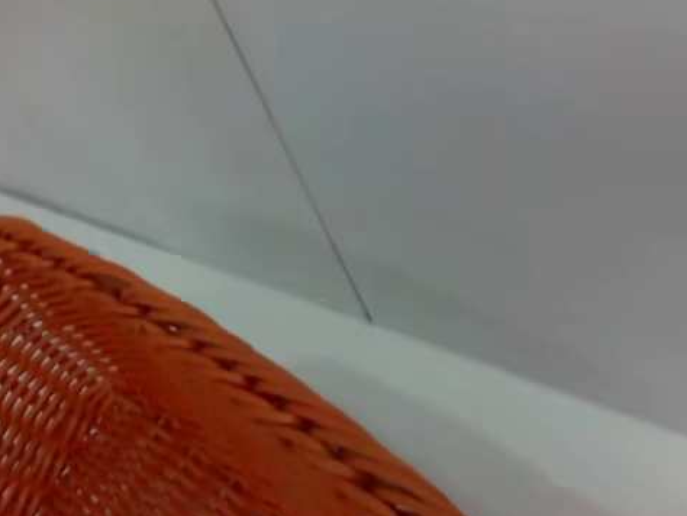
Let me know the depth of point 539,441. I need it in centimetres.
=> Relative to the camera, point 539,441 sits at a depth of 38 centimeters.
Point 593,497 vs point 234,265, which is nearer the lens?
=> When point 593,497 and point 234,265 are compared by distance to the camera, the closer is point 593,497.
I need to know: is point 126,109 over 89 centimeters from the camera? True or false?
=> false
